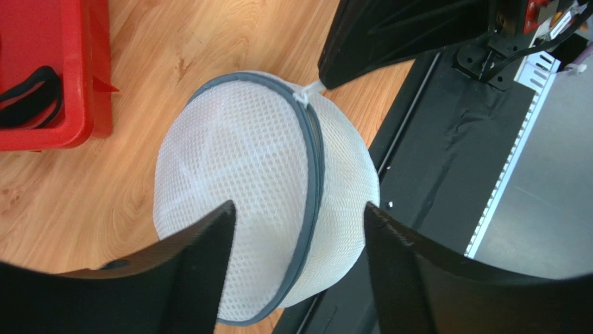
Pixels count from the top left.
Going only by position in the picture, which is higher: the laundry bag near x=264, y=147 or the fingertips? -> the laundry bag near x=264, y=147
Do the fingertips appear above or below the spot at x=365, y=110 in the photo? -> below
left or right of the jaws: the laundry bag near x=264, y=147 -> left
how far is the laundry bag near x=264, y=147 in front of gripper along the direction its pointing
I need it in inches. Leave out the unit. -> 1.6
